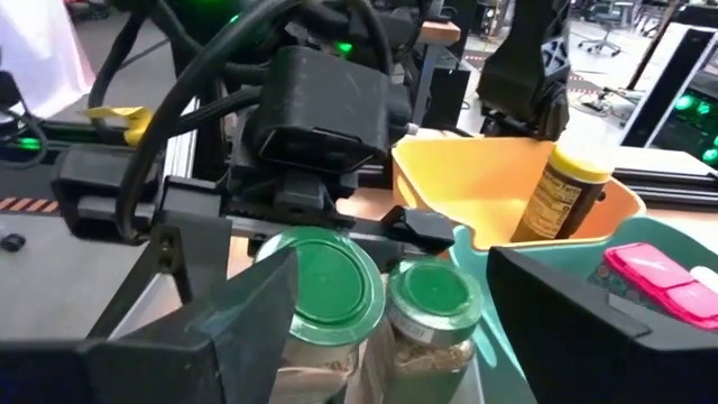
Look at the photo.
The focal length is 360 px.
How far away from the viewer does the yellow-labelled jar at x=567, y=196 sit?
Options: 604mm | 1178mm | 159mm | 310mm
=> 310mm
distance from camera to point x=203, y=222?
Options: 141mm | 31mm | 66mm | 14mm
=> 141mm
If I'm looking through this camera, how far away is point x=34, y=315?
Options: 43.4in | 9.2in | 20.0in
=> 43.4in
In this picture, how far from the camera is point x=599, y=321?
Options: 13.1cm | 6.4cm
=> 6.4cm
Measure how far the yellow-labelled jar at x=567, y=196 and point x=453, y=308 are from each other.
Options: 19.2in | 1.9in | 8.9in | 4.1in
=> 8.9in
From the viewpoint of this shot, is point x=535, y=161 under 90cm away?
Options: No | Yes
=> Yes
